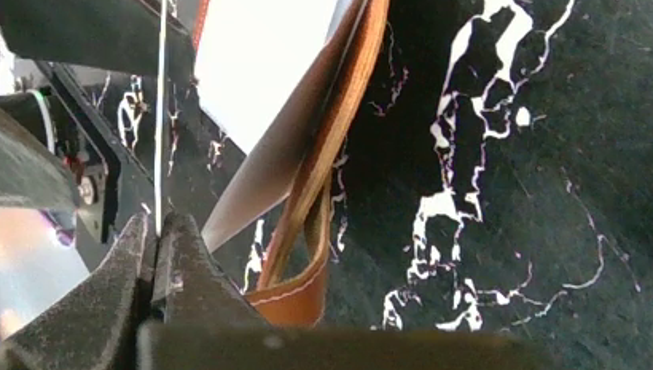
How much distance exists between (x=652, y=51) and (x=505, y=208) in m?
0.056

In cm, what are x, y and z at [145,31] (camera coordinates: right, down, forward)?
(-5.3, -4.5, 19.4)

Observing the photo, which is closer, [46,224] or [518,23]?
[518,23]

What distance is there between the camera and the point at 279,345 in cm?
3.4

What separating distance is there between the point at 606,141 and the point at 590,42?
0.023 meters

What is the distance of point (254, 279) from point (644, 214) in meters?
0.174

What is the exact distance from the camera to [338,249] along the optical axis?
0.258 metres

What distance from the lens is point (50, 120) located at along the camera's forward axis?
0.451 m

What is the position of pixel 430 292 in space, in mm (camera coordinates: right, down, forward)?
(31, 33, 226)

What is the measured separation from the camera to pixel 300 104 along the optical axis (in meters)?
0.219

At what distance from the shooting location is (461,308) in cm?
21.8

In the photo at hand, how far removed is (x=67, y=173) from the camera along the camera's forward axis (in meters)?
0.155

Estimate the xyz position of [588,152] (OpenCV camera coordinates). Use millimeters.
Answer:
(61, -8, 177)

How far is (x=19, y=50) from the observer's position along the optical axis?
20.3 centimetres

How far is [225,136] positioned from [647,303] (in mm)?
181

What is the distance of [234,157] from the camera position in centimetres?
30.1

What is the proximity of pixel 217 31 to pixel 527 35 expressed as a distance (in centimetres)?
14.7

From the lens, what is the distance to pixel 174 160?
348 millimetres

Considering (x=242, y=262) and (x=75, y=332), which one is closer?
(x=75, y=332)

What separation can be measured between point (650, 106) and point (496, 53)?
0.133 ft

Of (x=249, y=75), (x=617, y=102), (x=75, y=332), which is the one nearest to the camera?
(x=75, y=332)

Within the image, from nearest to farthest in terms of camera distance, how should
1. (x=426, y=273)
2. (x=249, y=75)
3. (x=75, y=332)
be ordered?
(x=75, y=332) < (x=426, y=273) < (x=249, y=75)

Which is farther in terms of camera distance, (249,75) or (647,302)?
(249,75)
